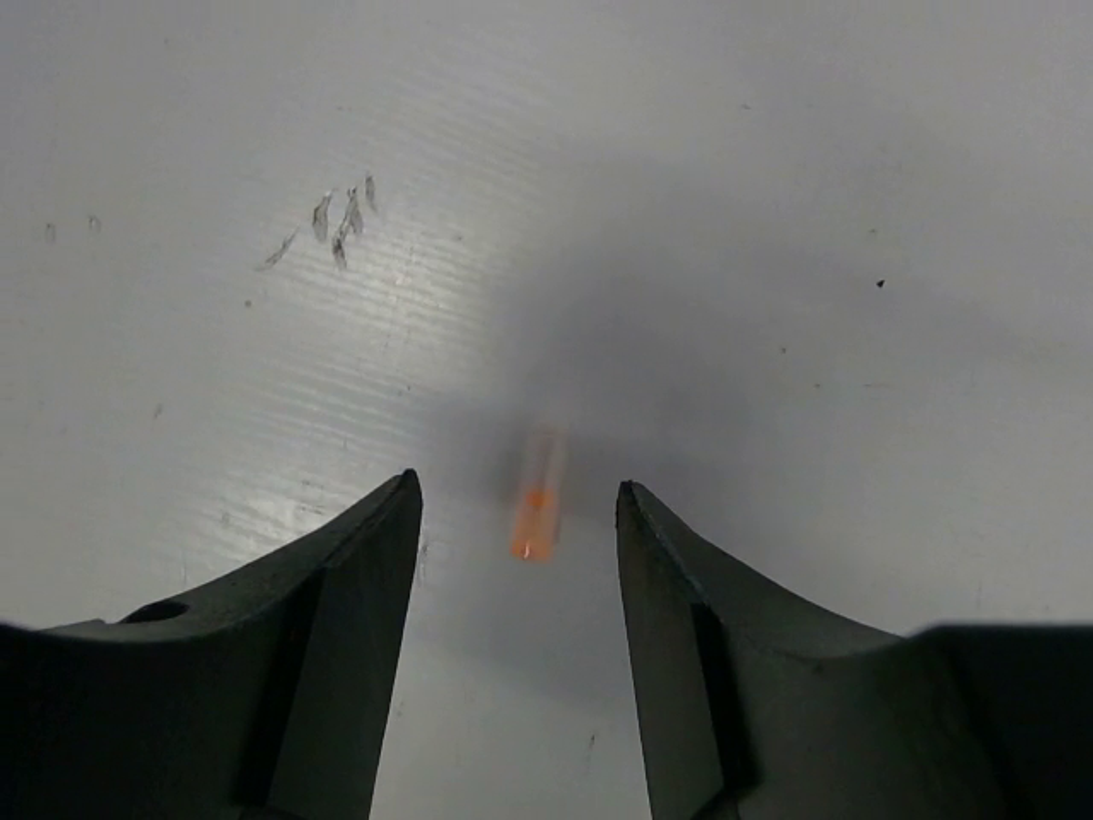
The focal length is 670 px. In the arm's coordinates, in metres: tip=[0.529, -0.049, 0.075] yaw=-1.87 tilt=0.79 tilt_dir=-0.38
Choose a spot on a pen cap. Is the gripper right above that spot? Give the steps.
Pen cap: at (537, 501)
Spot straight below the gripper: (511, 454)
Error right in the image ≈ 0.008 m
Error up in the image ≈ -0.014 m
Image right, in the arm's axes = (cos(yaw), sin(yaw)) = (cos(-1.87), sin(-1.87)) = (-0.295, -0.956)
Image up, in the arm's axes = (-sin(yaw), cos(yaw)) = (0.956, -0.295)
Move = error right * image right + error up * image up = 0.008 * (-0.295, -0.956) + (-0.014) * (0.956, -0.295) = (-0.016, -0.004) m
Goal = tip + move = (0.529, -0.049) + (-0.016, -0.004) = (0.513, -0.053) m
Length of the move = sqrt((-0.016)^2 + (-0.004)^2) = 0.016 m
Lined up (within 0.02 m)? 0.016 < 0.02, so yes
